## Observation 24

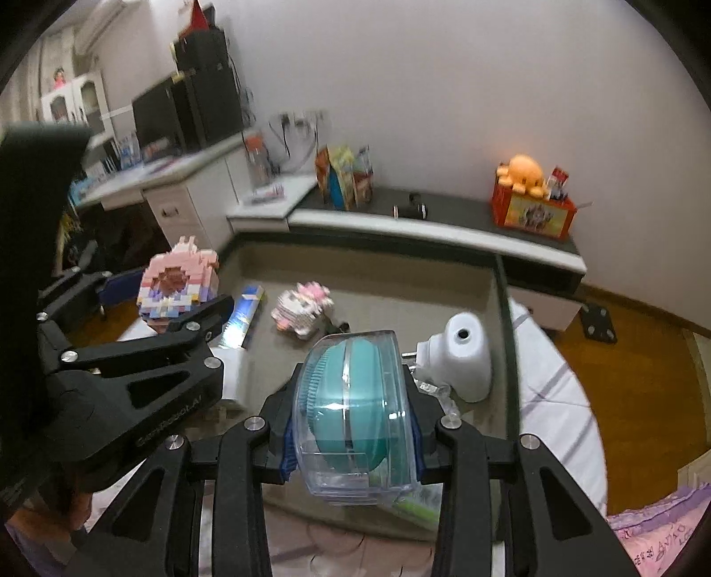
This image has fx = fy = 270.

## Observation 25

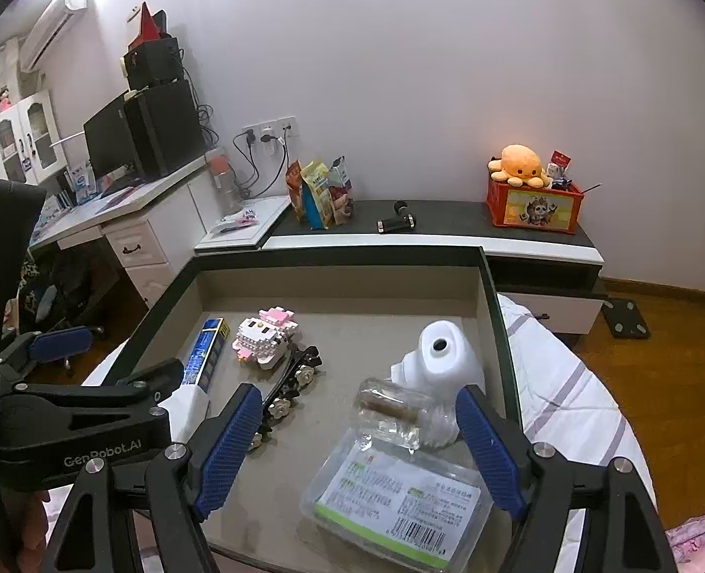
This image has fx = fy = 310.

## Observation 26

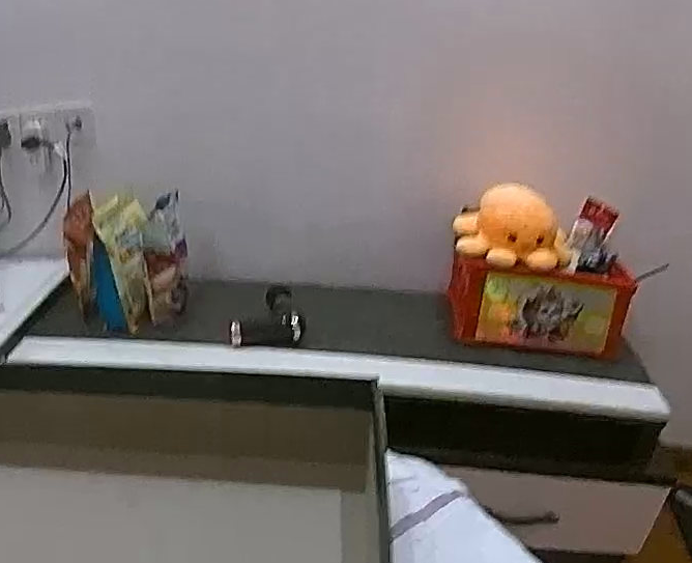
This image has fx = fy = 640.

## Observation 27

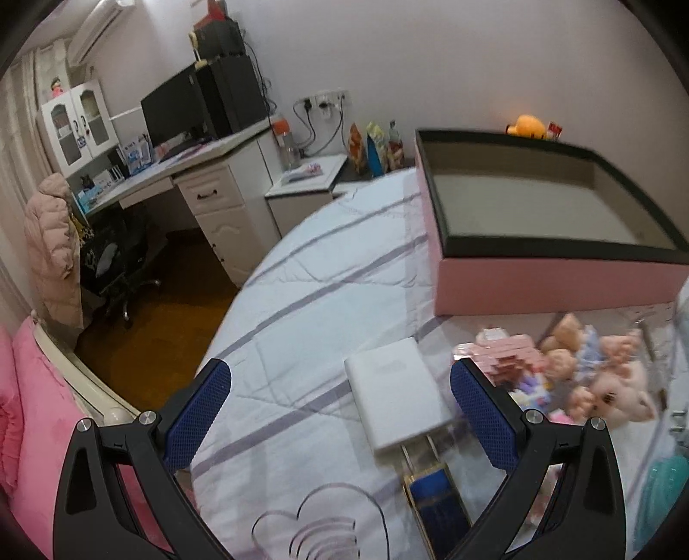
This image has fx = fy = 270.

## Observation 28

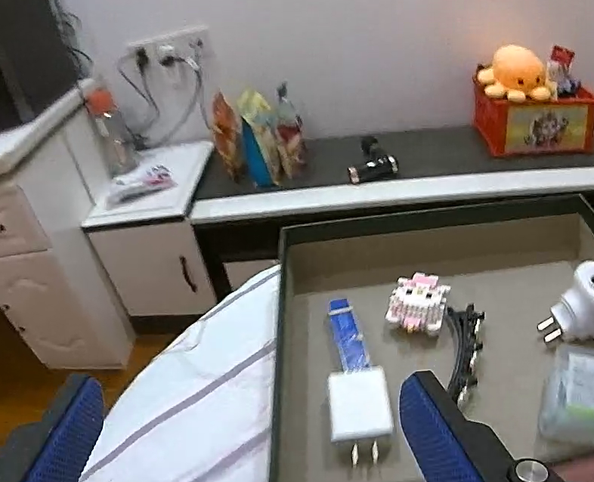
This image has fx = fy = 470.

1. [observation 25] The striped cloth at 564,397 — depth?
about 174 mm
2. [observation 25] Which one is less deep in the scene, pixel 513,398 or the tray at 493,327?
pixel 513,398
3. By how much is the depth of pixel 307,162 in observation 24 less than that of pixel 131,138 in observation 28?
211 mm
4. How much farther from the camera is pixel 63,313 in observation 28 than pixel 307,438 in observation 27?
1020 mm
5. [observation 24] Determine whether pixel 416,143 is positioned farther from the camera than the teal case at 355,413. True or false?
true
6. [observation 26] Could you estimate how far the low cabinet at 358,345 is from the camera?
about 1110 mm
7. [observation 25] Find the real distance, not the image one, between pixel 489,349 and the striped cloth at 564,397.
about 73 mm
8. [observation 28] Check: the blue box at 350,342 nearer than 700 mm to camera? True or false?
true
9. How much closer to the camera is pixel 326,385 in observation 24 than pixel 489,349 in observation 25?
105 mm
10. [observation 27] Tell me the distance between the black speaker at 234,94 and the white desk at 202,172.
about 383 mm
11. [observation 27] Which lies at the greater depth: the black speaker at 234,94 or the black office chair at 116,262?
the black office chair
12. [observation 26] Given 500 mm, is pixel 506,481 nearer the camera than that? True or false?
false
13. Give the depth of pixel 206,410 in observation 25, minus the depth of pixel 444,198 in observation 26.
-1071 mm
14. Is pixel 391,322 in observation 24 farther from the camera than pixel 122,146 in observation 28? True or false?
false
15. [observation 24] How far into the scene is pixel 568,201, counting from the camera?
about 777 mm
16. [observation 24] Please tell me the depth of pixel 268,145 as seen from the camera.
about 1144 mm
